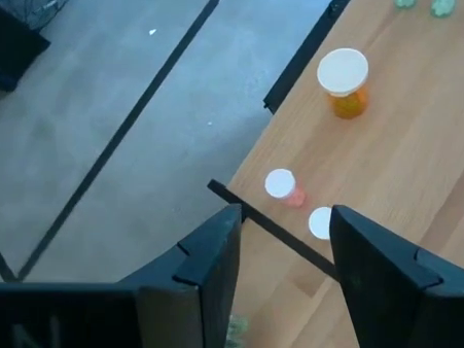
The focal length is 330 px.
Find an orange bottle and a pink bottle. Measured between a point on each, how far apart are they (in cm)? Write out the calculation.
Orange bottle: at (343, 69), depth ~ 29.4 cm
Pink bottle: at (281, 187), depth ~ 28.6 cm
Gap in the image plane ~ 11.8 cm
Depth gap = 29.4 - 28.6 = 0.8 cm
Distance = sqrt(gap in the image plane**2 + depth gap**2) = sqrt(11.8**2 + 0.8**2) = 11.8 cm
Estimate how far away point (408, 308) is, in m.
0.062
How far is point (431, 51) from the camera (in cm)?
34.0
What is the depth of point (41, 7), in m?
2.160
